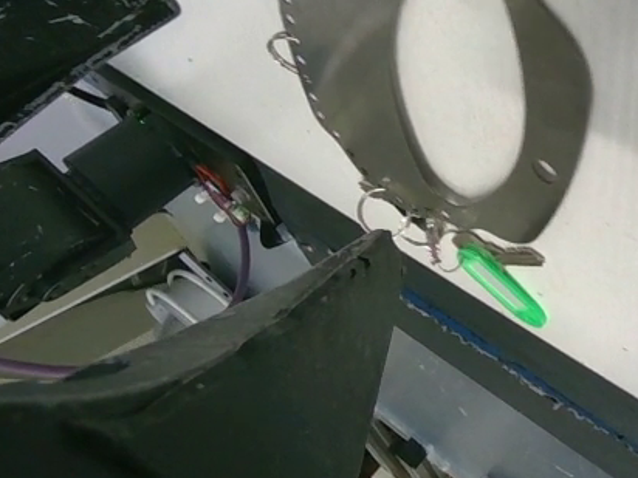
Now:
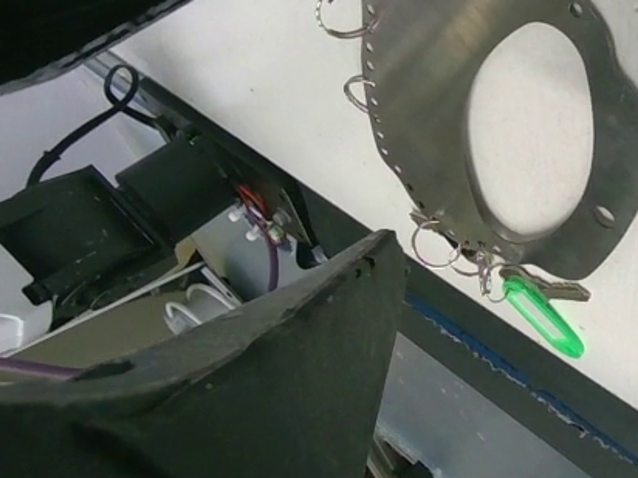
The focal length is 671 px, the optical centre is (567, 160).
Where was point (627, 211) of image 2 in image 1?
[568, 164]
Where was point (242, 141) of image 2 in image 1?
[191, 117]
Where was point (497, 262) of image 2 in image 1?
[449, 229]
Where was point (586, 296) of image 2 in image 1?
[540, 260]
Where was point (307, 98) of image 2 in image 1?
[241, 63]
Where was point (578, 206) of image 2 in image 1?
[519, 161]
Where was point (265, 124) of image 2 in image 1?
[208, 96]
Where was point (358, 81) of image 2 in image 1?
[281, 38]
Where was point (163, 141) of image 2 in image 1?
[115, 120]
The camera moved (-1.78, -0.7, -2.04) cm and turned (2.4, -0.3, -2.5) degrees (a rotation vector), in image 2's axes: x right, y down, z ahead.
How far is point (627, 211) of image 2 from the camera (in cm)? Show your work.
Same point in image 1: (568, 164)
Lens distortion: small
Without the rotation = (568, 164) rotated by (-2.4, 0.3, 2.5) degrees = (571, 192)
Disparity in x = 571 - 627 = -56 px
Pixels from centre = 571 - 567 = 4 px
Depth = (focal length * move right - pixels from centre * move ahead) / disparity = (671 * (-1.78) - 4 * (-2.04)) / (-56) = (-1194.38 - (-8.16)) / (-56) = -1186.22 / (-56) = 21.2 cm
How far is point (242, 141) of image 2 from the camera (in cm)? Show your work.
Same point in image 1: (191, 117)
Lens distortion: small
Without the rotation = (191, 117) rotated by (-2.4, 0.3, 2.5) degrees = (198, 129)
Disparity in x = 198 - 242 = -44 px
Pixels from centre = 198 - 567 = -369 px
Depth = (focal length * move right - pixels from centre * move ahead) / disparity = (671 * (-1.78) - (-369) * (-2.04)) / (-44) = (-1194.38 - 752.76) / (-44) = -1947.14 / (-44) = 44.3 cm
